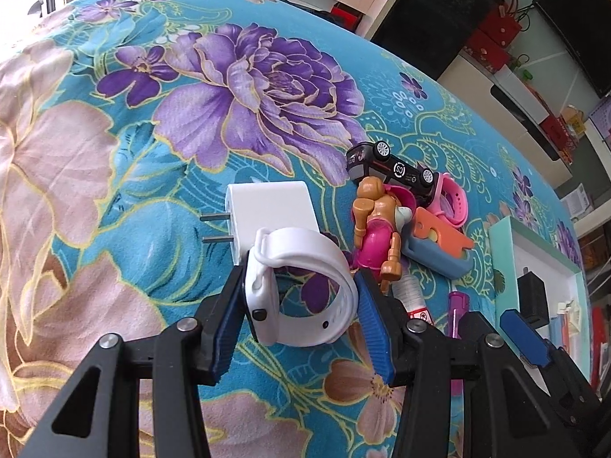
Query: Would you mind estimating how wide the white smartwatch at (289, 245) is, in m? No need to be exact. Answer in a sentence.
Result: Side to side, the width of the white smartwatch at (289, 245) is about 0.04 meters.
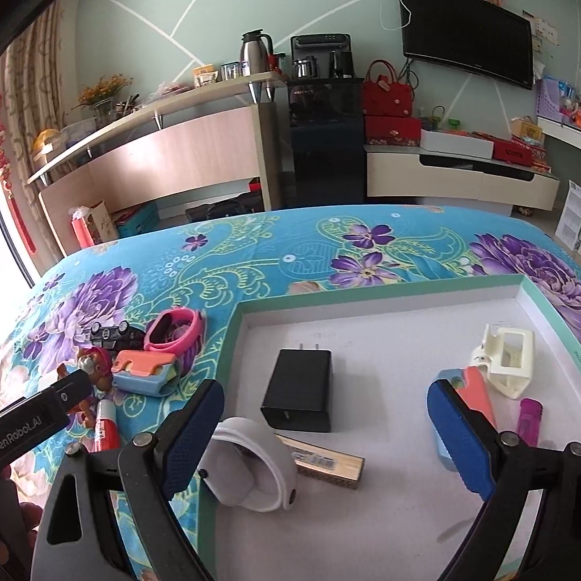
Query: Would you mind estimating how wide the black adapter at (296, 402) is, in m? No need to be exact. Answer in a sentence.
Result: Side to side, the width of the black adapter at (296, 402) is about 0.04 meters.
